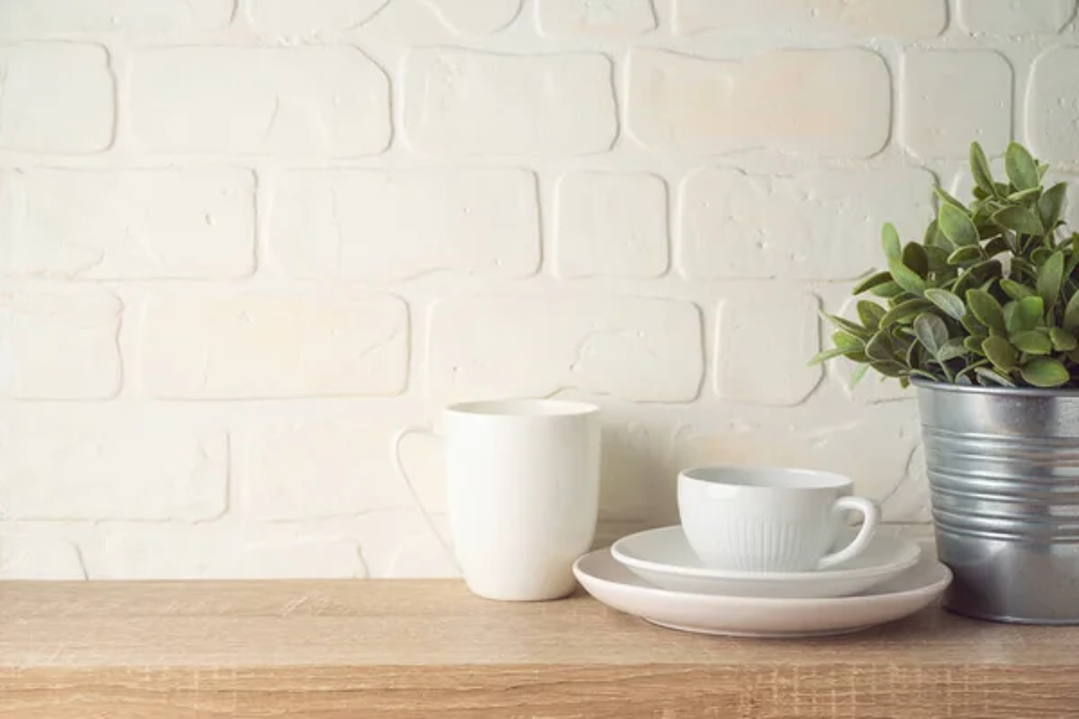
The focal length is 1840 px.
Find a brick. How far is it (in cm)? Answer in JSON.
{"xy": [565, 347], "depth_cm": 106.9}
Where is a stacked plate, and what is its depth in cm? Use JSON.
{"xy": [761, 595], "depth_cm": 92.7}
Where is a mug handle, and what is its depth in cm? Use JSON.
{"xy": [416, 495], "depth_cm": 105.8}
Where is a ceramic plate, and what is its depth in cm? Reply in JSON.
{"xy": [757, 608], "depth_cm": 90.2}
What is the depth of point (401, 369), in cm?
106.8
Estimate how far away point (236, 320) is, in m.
1.067
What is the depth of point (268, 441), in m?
1.069
